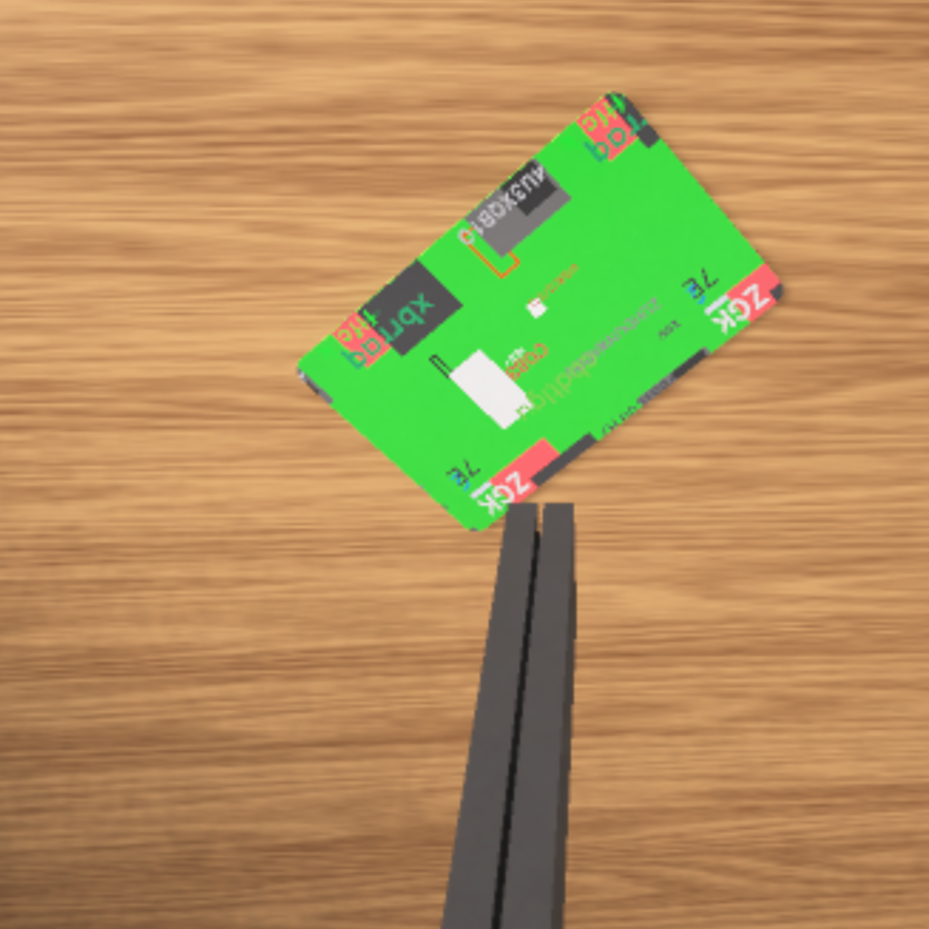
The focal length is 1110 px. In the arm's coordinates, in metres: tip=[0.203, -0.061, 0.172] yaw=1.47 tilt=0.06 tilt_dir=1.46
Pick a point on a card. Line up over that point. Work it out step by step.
Card: pixel (544, 316)
Where the gripper would land: (542, 308)
Error right in the picture: about 0.001 m
Error up in the picture: about -0.002 m
Picture right, in the arm's axes = (cos(yaw), sin(yaw)) = (cos(1.47), sin(1.47)) = (0.101, 0.995)
Picture up, in the arm's axes = (-sin(yaw), cos(yaw)) = (-0.995, 0.101)
Move = error right * picture right + error up * picture up = 0.001 * (0.101, 0.995) + (-0.002) * (-0.995, 0.101) = (0.002, 0.001) m
Target = tip + move = (0.203, -0.061) + (0.002, 0.001) = (0.205, -0.060) m
Length of the move = sqrt(0.002^2 + 0.001^2) = 0.002 m
Lined up to begin with (within 0.02 m)? 0.002 < 0.02, so yes
